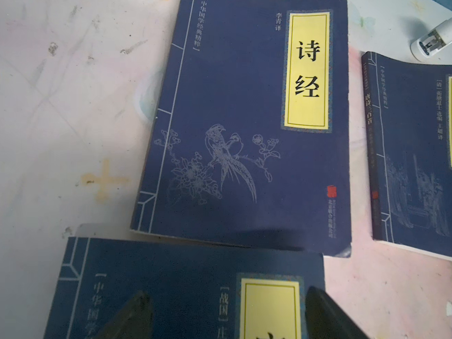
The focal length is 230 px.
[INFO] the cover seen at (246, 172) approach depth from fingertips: 0.07 m
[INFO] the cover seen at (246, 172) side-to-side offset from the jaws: right: 0.01 m
